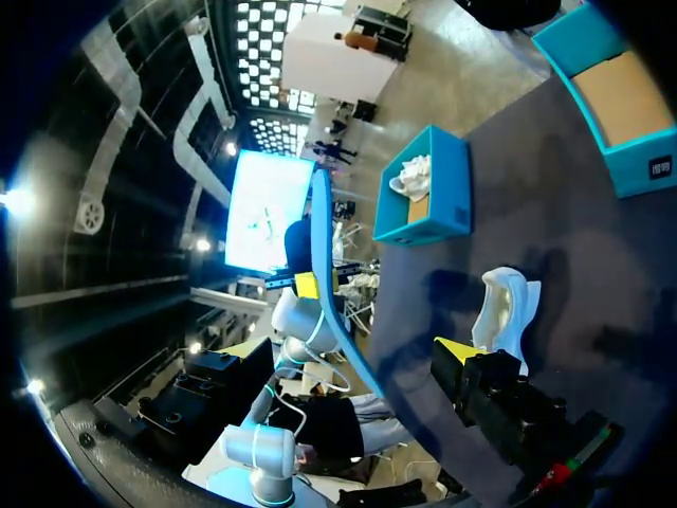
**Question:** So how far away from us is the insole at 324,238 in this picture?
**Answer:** The insole at 324,238 sits about 0.188 m away.

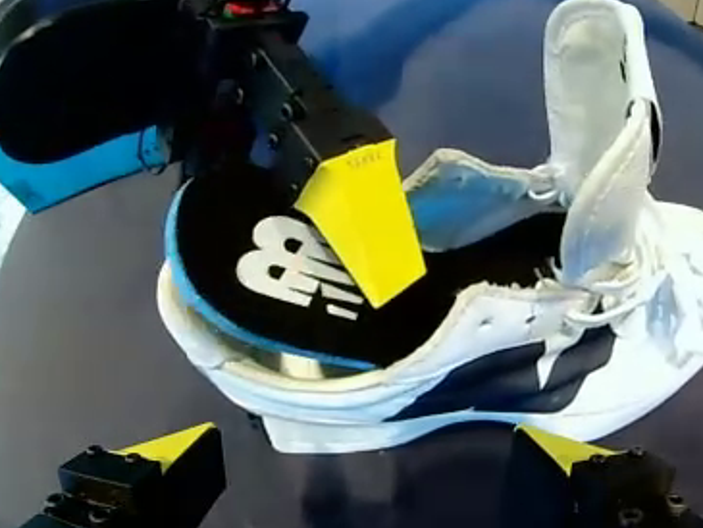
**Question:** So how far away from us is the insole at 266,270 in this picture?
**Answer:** The insole at 266,270 sits about 0.122 m away.

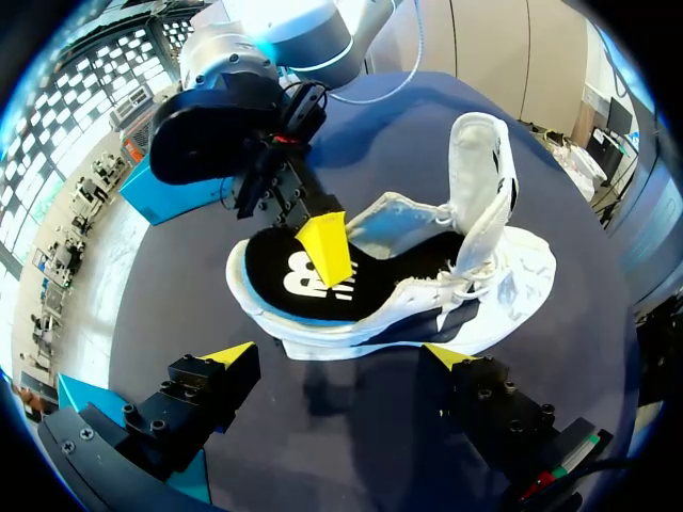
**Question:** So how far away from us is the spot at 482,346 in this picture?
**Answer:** The spot at 482,346 sits about 0.155 m away.

